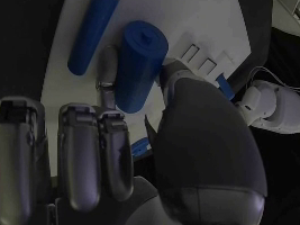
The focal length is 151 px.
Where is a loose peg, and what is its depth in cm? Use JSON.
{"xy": [91, 28], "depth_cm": 7.9}
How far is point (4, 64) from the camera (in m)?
0.083
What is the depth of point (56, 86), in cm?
11.6
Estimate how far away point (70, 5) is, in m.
0.079
